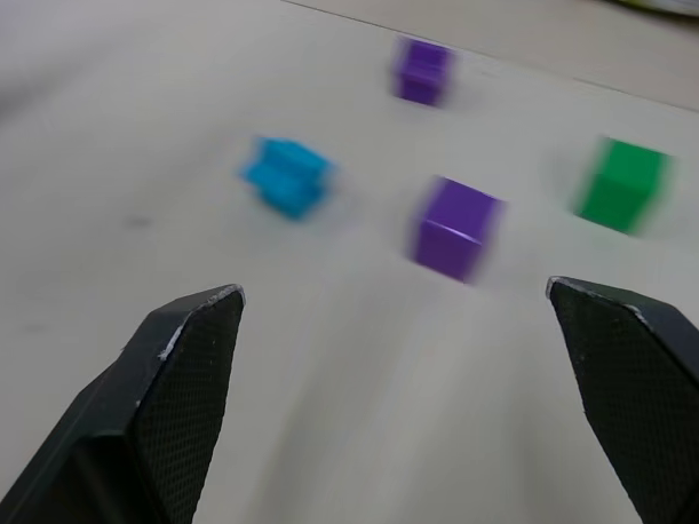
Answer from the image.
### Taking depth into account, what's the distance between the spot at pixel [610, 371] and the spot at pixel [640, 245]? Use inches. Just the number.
5.5

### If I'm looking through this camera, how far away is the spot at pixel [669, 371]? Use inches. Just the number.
2.5

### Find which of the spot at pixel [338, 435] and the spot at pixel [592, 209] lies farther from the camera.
spot at pixel [592, 209]

